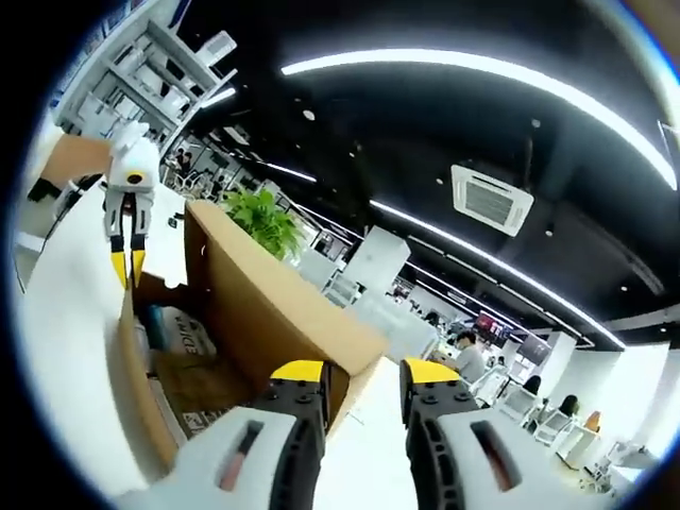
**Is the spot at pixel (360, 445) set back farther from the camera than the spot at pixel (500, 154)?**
no

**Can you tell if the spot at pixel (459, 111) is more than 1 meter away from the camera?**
yes

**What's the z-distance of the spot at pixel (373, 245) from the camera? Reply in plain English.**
The image puts the spot at pixel (373, 245) at a depth of 5.36 meters.

